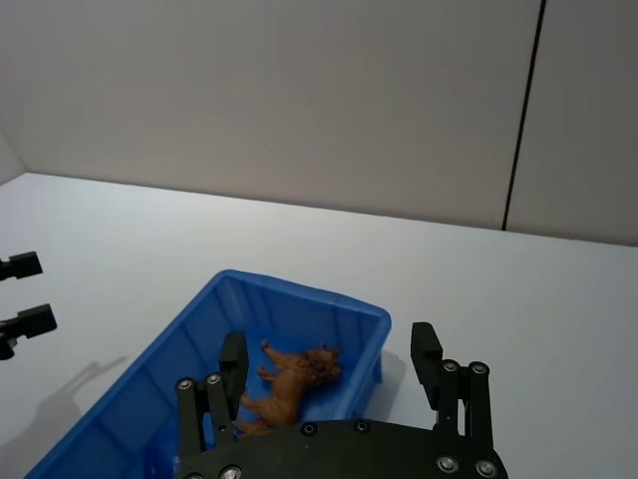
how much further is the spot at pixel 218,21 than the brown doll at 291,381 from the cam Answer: ~151 mm
